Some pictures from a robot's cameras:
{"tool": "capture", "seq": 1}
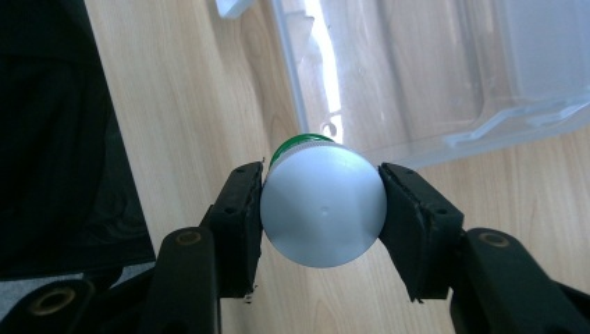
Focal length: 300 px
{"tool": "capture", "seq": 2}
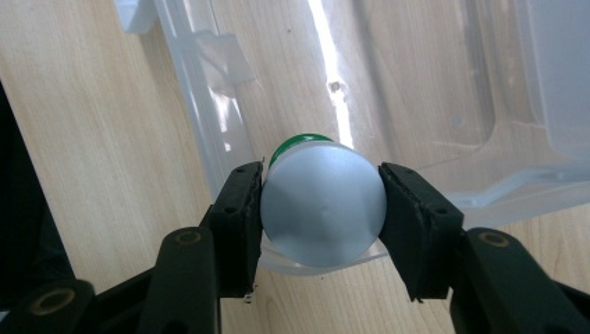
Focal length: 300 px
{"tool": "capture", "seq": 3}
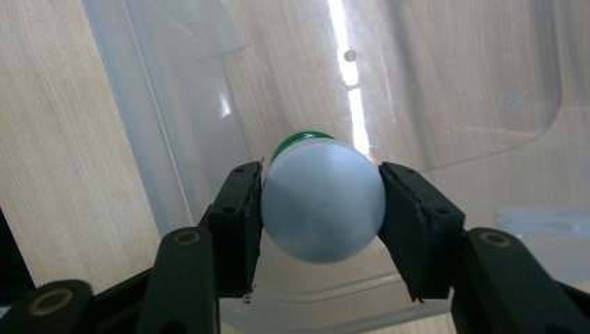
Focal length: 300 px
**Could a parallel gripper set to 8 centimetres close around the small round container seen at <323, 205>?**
Yep

